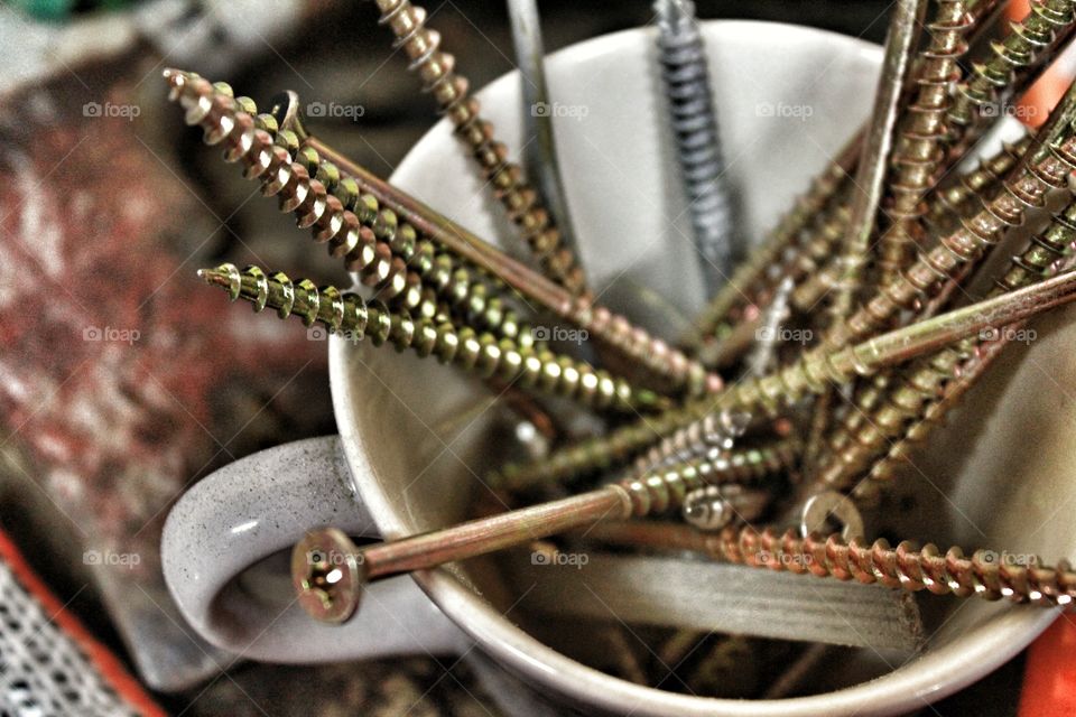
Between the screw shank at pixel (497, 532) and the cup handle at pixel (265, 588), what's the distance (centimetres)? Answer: 4.1 cm
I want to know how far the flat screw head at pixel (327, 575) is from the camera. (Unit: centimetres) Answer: 16.6 cm
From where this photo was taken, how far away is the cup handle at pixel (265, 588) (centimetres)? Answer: 20.1 cm
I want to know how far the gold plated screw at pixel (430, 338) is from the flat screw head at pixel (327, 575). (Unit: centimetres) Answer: 3.5 cm
